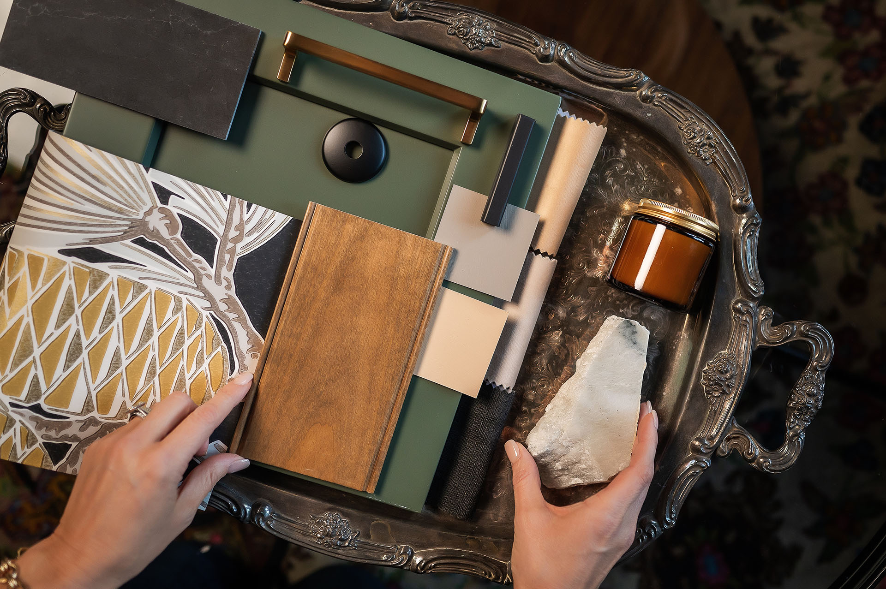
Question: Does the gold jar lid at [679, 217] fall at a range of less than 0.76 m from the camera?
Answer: Yes.

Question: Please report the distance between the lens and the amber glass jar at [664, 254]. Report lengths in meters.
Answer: 0.434 m.

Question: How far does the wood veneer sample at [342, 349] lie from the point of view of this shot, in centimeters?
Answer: 42.6 cm.

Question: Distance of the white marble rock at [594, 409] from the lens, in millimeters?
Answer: 450 mm.

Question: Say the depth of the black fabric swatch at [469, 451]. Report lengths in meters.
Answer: 0.459 m.

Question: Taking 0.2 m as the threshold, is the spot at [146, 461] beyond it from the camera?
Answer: Yes.

